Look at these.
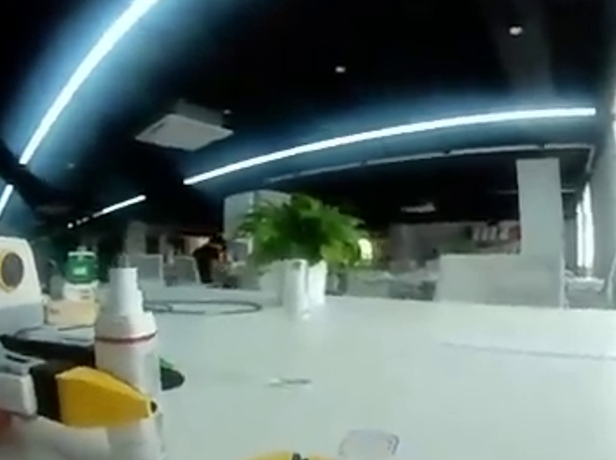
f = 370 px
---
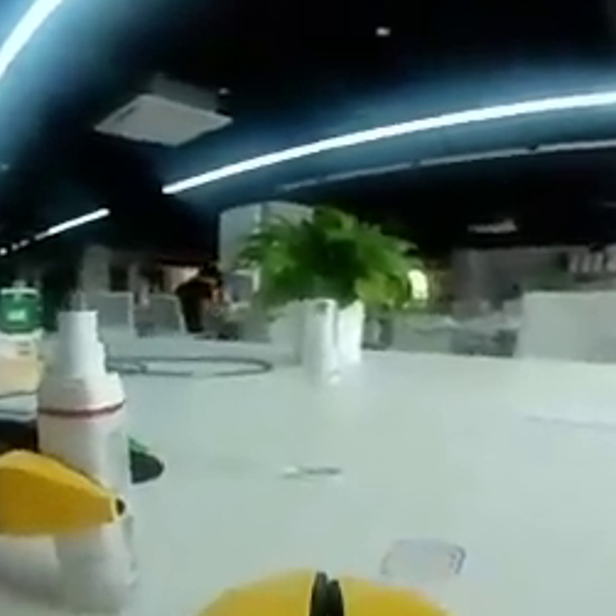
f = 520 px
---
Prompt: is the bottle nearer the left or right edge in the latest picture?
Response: left

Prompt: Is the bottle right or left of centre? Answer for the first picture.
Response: left

